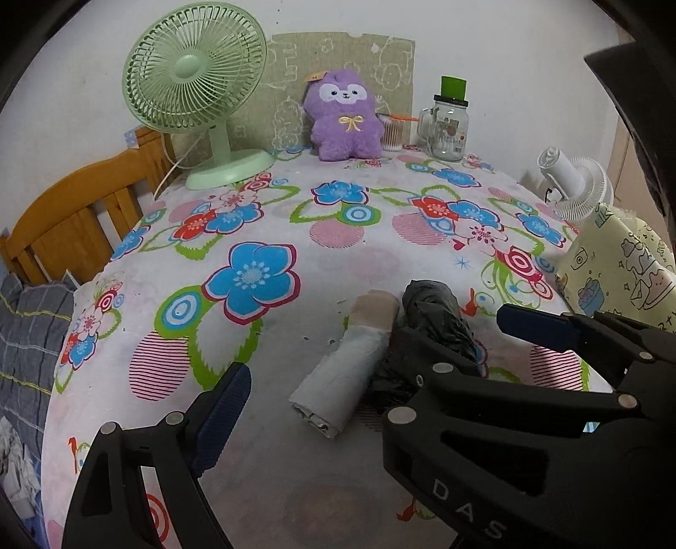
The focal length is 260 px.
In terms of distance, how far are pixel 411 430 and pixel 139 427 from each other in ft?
0.546

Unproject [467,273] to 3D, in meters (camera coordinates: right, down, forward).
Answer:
(0.112, -0.019, 0.209)

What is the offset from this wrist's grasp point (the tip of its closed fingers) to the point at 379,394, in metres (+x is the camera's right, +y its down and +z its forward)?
(0.019, 0.013, -0.013)

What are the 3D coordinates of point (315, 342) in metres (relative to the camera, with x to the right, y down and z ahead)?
(-0.016, 0.030, 0.165)

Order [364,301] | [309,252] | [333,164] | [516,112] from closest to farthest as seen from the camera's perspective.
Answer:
[364,301] → [309,252] → [333,164] → [516,112]

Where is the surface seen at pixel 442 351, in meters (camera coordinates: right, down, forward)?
(0.039, 0.021, 0.092)

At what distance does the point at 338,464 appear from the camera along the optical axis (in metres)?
0.111

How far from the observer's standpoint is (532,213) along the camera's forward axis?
0.312 m

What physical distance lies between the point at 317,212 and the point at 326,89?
307 millimetres

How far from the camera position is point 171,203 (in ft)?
1.127

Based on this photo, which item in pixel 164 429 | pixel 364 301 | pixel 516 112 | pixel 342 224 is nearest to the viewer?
pixel 164 429

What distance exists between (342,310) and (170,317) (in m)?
0.139

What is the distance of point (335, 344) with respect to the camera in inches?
6.43

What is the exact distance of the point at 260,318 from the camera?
17.8 centimetres

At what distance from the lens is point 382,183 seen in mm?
348

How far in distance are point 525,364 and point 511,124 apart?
765 mm

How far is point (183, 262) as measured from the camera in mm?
226

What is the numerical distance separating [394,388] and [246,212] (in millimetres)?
269

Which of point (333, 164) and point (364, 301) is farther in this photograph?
point (333, 164)

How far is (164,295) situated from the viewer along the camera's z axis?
0.195m

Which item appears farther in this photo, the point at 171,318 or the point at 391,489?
the point at 171,318

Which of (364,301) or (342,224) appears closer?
(364,301)

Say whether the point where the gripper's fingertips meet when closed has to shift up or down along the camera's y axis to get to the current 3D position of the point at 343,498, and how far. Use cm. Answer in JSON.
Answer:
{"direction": "down", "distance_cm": 6.5}

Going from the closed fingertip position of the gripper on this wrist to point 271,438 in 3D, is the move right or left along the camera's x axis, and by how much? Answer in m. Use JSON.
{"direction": "left", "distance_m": 0.037}

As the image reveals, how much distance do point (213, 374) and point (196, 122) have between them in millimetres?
349

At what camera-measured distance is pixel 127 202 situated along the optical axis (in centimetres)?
45.1

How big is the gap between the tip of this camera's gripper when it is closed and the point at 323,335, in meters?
0.041
